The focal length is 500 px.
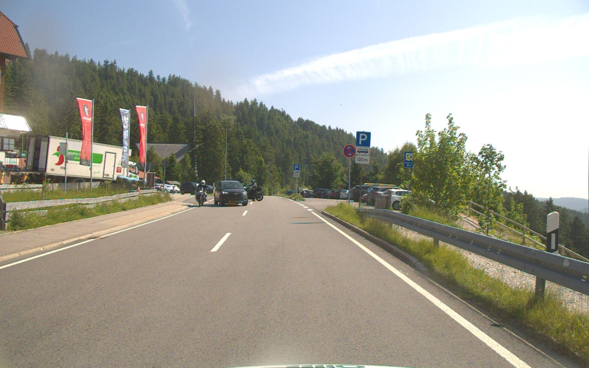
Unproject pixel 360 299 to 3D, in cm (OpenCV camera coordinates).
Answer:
(82, 152, 664)

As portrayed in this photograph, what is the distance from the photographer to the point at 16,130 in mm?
44101

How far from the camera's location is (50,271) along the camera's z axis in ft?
27.6

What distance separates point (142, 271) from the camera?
27.7ft

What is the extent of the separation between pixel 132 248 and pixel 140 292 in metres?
4.96

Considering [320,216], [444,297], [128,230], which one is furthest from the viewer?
[320,216]

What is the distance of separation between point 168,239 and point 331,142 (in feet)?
37.7

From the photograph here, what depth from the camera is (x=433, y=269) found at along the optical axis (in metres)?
8.76

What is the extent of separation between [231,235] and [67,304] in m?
8.21

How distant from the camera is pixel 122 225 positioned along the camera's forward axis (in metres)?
17.0

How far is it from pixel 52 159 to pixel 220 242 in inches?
1088

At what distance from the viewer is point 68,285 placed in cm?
734

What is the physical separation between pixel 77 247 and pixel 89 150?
2170 cm

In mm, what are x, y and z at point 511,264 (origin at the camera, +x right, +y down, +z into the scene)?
(2867, 1075, 6698)

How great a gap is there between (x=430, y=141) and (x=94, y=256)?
665 inches

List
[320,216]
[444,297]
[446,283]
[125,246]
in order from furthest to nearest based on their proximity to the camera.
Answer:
[320,216] → [125,246] → [446,283] → [444,297]

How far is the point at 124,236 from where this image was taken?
14.0m

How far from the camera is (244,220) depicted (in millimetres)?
19958

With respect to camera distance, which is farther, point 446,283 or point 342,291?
point 446,283

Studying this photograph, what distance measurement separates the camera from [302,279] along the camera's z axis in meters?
7.83

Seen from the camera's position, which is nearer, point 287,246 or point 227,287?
point 227,287

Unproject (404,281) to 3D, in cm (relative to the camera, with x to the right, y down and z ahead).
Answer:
(166, 152, 782)
